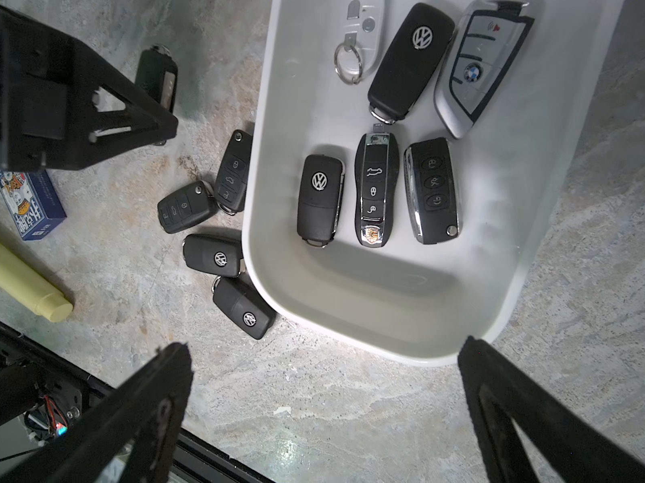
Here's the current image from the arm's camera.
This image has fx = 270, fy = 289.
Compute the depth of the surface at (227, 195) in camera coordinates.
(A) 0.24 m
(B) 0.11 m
A
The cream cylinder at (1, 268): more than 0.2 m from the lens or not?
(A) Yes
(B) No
A
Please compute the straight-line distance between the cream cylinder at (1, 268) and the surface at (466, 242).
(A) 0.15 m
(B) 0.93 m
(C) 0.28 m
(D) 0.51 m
D
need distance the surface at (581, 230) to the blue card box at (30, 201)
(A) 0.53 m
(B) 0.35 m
A
